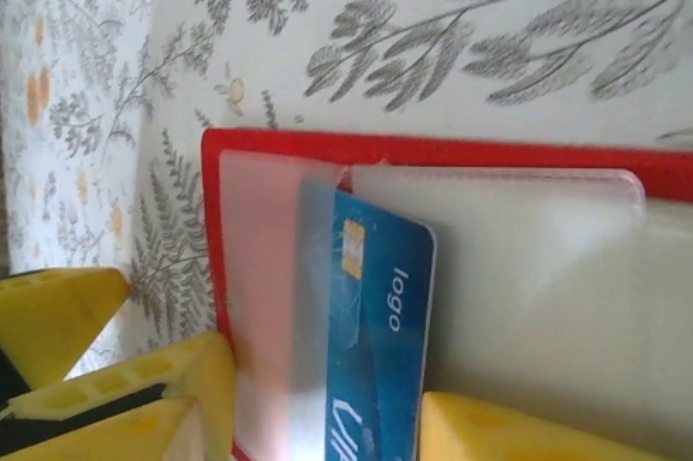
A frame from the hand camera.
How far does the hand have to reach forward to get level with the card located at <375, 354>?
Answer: 0.8in.
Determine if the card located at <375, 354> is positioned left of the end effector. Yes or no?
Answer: No.
